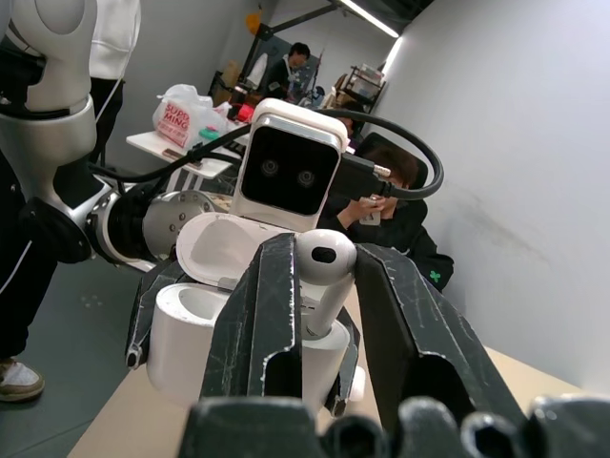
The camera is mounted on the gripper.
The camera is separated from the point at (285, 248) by 8.5 centimetres.
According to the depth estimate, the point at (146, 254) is 30.3 centimetres from the camera.
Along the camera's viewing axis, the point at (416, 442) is 4.7 centimetres out.
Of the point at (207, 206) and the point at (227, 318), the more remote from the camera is the point at (207, 206).
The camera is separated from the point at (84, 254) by 31.6 centimetres.
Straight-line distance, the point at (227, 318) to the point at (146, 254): 26.3 centimetres.
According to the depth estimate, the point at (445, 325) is 6.3 centimetres from the camera.
